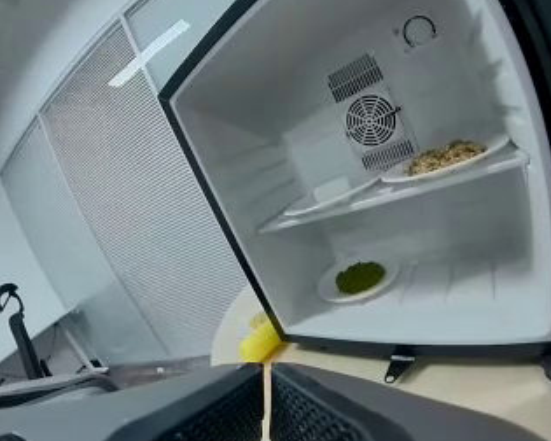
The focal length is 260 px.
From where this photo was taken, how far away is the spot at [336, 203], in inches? Approximately 12.9 in
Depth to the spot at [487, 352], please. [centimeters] Approximately 22.7 cm
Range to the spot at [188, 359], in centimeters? Approximately 190.6 cm
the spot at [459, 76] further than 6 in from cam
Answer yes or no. Yes
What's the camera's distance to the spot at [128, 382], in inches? Approximately 75.4 in
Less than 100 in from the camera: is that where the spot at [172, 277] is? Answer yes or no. Yes
